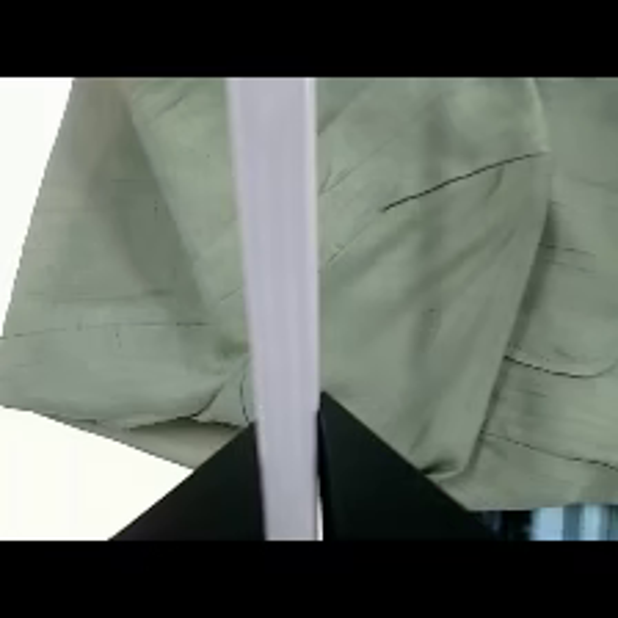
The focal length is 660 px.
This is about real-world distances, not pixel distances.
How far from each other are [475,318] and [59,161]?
0.183 metres

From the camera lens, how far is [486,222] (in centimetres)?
27.9

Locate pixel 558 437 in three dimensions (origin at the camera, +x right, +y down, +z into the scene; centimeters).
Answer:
(11.1, 4.9, 27.3)

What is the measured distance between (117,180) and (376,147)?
0.110 meters

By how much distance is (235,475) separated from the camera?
3.20 inches

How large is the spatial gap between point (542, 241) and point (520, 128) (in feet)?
0.163

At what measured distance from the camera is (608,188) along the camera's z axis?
0.965 feet

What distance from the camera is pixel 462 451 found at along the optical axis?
25.8 centimetres

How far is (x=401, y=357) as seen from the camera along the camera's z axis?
0.269 m

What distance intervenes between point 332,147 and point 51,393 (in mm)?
153

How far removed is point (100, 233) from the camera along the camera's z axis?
270 millimetres

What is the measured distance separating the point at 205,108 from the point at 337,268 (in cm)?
8.4

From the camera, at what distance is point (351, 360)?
269 mm

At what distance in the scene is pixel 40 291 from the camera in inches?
10.48

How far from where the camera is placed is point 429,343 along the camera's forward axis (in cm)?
27.0

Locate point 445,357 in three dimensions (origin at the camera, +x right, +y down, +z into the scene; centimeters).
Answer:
(6.3, 1.5, 26.7)

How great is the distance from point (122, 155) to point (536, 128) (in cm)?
17.6

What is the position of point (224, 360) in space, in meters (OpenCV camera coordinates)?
(-0.025, 0.016, 0.259)
